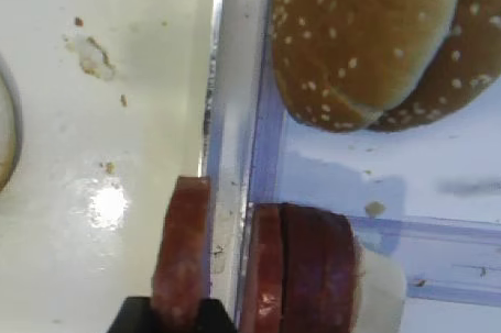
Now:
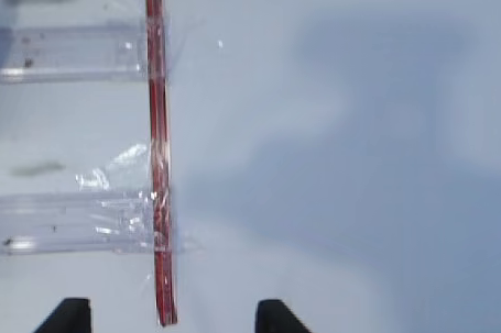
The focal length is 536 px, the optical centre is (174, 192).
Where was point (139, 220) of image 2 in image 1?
out of view
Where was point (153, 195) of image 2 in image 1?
out of view
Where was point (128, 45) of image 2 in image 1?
out of view
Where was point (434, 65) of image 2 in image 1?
out of view
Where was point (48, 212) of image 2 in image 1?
[480, 249]
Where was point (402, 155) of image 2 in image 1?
out of view
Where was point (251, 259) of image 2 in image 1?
out of view
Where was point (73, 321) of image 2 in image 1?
on the gripper
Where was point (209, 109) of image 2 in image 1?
out of view
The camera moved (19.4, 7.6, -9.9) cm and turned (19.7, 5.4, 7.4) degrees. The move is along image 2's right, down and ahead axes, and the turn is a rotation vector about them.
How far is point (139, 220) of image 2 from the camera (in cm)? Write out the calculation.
Match in image 1: out of view, so can't triangulate
Depth ≈ 32.7 cm
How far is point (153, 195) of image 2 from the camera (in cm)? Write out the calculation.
Match in image 1: out of view, so can't triangulate
Depth ≈ 32.8 cm
